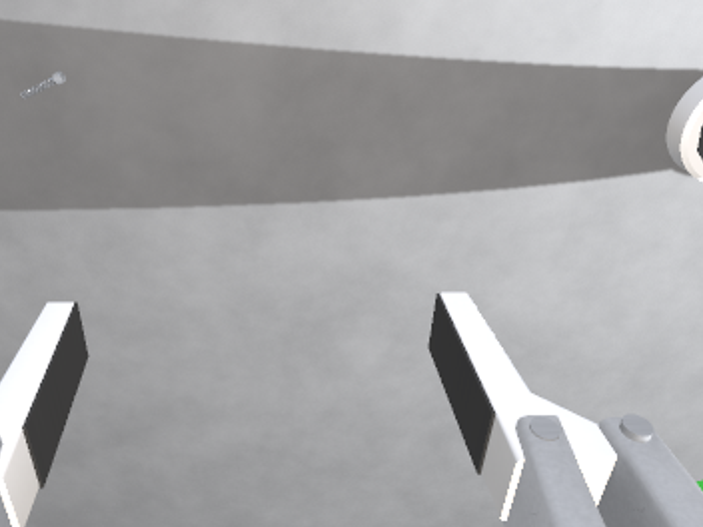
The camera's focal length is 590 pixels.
<question>Work out how much farther the point at (520, 276) lies from the camera than the point at (22, 106) does.</question>
<answer>Approx. 5.6 inches.</answer>
<question>Work out how much farther the point at (68, 440) lies from the camera than the point at (220, 102) does.</question>
<answer>Approx. 7.2 inches.</answer>
<question>Work out how much farther the point at (496, 104) lies from the camera than the bolt located at (44, 84) does.</question>
<answer>Approx. 2.4 inches.</answer>
